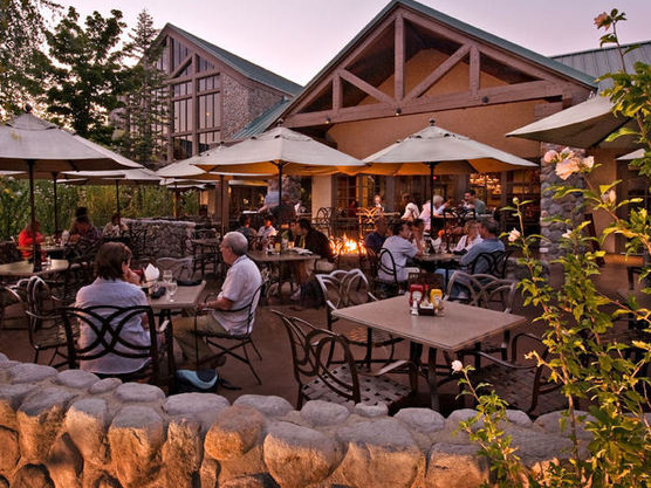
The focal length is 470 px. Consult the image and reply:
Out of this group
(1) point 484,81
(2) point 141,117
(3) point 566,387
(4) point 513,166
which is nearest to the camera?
(3) point 566,387

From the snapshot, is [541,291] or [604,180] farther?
[604,180]

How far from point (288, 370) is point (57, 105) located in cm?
1729

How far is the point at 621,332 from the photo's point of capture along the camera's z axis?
397 centimetres

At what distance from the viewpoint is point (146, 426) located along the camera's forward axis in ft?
5.98

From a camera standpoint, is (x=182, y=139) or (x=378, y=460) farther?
(x=182, y=139)

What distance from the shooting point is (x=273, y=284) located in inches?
311

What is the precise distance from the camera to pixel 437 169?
29.4ft

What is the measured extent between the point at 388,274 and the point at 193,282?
109 inches

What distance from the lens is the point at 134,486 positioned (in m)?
1.86

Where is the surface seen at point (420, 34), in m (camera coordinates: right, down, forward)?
(2.47, -5.50, 12.56)

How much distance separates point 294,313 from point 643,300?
3.76 m

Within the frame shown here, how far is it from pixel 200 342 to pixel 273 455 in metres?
2.39

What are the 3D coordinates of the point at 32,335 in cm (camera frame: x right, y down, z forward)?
(-233, 72, 354)

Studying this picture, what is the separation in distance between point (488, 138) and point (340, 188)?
4.98 meters

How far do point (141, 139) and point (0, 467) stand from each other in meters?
22.0

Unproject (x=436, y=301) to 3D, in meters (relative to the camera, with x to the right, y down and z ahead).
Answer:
(0.80, 0.42, 3.50)

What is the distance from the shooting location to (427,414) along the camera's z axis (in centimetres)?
193

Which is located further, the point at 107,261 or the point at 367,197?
the point at 367,197

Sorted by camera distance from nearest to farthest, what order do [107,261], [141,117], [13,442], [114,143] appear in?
[13,442]
[107,261]
[114,143]
[141,117]

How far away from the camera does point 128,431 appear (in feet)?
5.97

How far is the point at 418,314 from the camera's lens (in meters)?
3.48

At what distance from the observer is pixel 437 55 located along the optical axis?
44.5 ft
